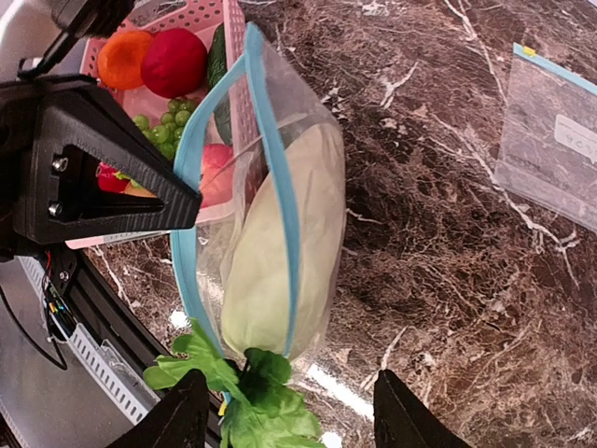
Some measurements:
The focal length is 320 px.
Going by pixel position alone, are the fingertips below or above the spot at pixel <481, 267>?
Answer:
below
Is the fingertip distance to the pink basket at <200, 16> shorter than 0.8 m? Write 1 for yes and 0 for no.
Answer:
1
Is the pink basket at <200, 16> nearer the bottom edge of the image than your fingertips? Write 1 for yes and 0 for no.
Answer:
0
